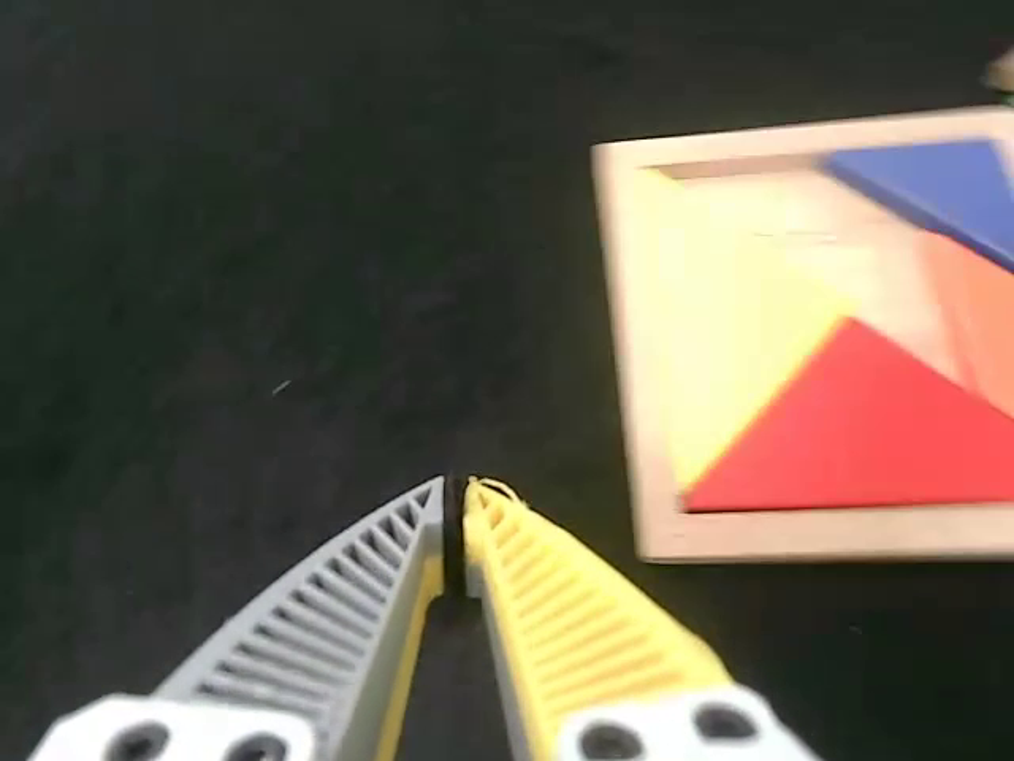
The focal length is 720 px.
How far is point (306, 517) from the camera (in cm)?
18.5
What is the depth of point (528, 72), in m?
0.233
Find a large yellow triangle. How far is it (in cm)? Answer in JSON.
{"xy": [745, 316], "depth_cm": 19.4}
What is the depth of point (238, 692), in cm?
7.9
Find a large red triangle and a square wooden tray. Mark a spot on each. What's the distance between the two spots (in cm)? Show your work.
Large red triangle: at (867, 428), depth ≈ 18.0 cm
Square wooden tray: at (748, 167), depth ≈ 21.3 cm
Offset in the image plane ≈ 7.6 cm
Depth offset = 21.3 - 18.0 = 3.3 cm
Distance = √(offset in the image plane² + depth offset²) = √(7.6² + 3.3²) = 8.3 cm
